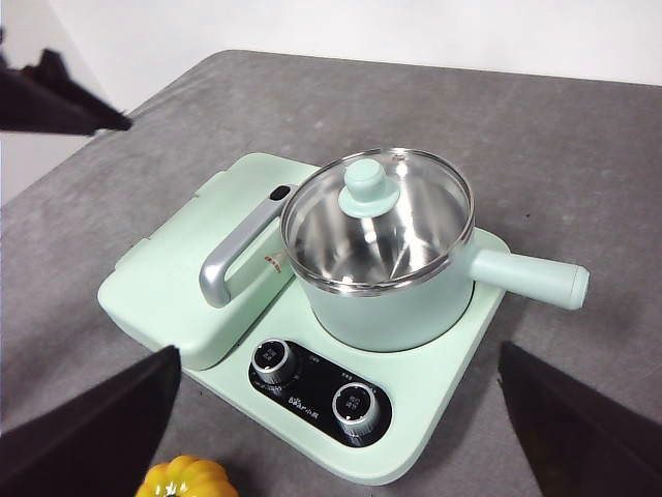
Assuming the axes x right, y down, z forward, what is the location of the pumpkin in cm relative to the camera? (-11.6, 17.7, 36.3)
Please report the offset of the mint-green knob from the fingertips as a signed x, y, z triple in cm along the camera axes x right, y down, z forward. (2.3, -7.0, 22.8)
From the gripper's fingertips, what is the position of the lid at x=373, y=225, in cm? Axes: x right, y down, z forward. (2.6, -4.6, 23.3)
